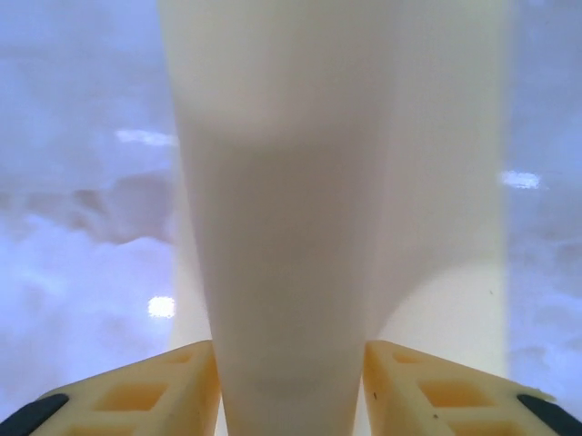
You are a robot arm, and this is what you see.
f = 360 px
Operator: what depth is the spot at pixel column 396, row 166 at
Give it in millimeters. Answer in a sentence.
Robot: Measured from the camera, the spot at pixel column 396, row 166 is 117mm away.
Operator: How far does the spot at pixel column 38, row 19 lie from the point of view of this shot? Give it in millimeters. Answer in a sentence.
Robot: The estimated depth of the spot at pixel column 38, row 19 from the camera is 114mm.
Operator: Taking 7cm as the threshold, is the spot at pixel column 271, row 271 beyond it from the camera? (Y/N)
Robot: Y
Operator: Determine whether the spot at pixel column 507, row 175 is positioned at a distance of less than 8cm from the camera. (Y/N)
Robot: N
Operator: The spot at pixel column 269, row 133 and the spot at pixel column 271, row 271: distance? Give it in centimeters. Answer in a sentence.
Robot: As the crow flies, the spot at pixel column 269, row 133 to the spot at pixel column 271, row 271 is 4.6cm.
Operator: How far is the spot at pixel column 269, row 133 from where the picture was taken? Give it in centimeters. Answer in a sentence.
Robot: From the lens, the spot at pixel column 269, row 133 is about 11.5cm away.
